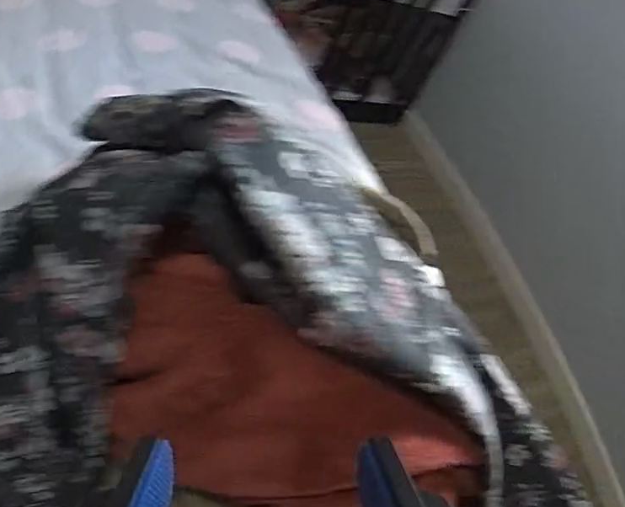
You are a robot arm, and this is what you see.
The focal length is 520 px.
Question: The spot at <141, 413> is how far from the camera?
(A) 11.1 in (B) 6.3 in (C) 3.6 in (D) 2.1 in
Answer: A

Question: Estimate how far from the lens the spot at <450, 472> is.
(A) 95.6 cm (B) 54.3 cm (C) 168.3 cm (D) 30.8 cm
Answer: D

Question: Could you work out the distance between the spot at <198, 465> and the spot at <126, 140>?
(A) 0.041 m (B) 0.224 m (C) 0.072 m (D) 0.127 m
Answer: B

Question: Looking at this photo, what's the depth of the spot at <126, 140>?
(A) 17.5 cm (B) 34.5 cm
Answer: B

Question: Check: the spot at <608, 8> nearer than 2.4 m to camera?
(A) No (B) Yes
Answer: B

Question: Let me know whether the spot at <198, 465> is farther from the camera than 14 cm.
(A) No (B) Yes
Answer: B

